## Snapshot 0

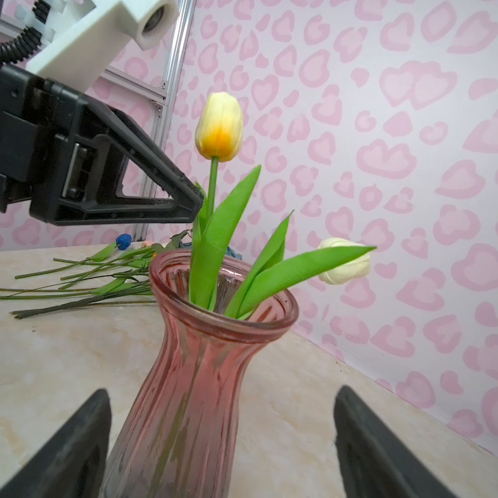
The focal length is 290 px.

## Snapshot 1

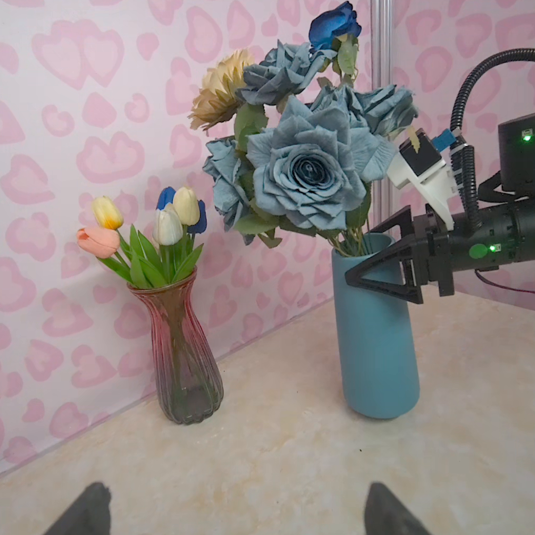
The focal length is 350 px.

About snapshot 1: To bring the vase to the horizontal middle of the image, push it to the left.
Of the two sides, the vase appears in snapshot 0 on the left.
